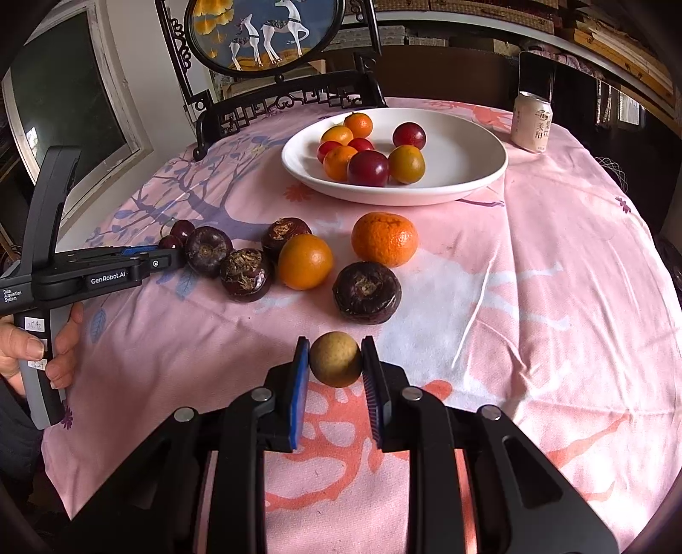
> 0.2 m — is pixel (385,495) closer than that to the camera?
Yes.
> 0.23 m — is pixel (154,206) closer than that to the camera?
No.
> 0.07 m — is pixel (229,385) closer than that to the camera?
No.
